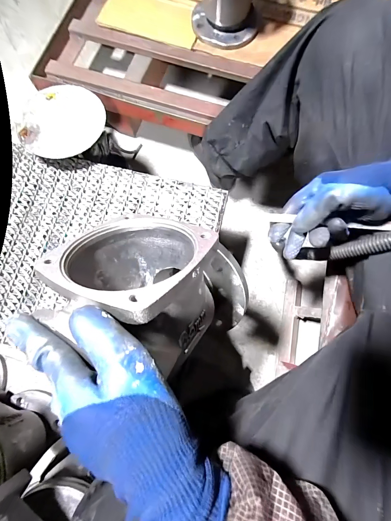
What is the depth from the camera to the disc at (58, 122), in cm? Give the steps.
Opposite edges: (14, 122), (105, 122)
Physical size parallel to the image plane ≈ 17.9 cm
Apparent size = 105 − 14 = 91 px
Focal length ≈ 260 px
Depth = focal length × physical size ÷ apparent size = 260 × 17.9 ÷ 91 = 51.1 cm
